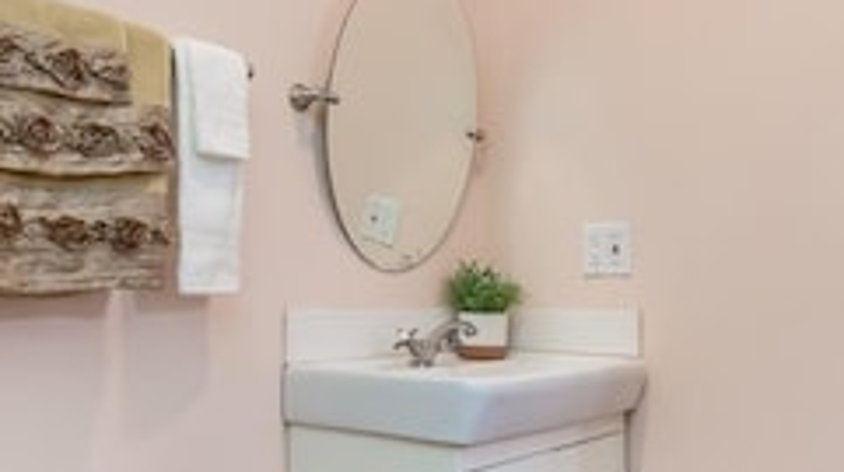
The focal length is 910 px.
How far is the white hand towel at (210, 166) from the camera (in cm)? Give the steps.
Endpoints: (210, 41), (216, 296)
Physical size ≈ 39.6 cm
Apparent size = √((216 − 210)² + (296 − 41)²) = 255 px
Distance = focal length × physical size ÷ apparent size = 910 × 39.6 ÷ 255 = 141.3 cm
